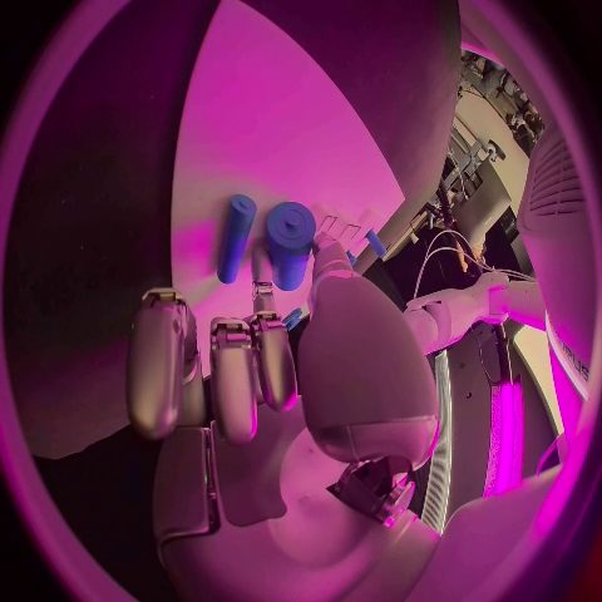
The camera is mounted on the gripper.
Can you estimate how long the slimmer blue peg is (cm)? 4.6 cm.
Looking at this photo, is the slimmer blue peg or the blue cylinder farther from where the picture was taken? The blue cylinder.
